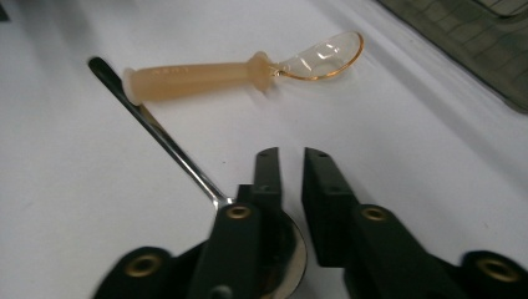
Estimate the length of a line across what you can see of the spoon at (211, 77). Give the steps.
Physical span ≈ 13.2 cm
Edge pixels: (125, 92), (361, 52)
Span in the image = √((361 − 125)² + (92 − 52)²) = 239 px
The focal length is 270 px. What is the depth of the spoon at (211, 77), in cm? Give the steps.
Distance = focal length × physical span / span in the image = 270 × 13.2 / 239 = 14.9 cm
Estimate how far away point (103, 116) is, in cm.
15.9
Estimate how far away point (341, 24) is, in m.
0.163
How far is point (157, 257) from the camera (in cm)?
5.9
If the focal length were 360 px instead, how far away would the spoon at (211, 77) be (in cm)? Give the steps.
Distance = focal length × physical span / span in the image = 360 × 13.2 / 239 = 19.9 cm
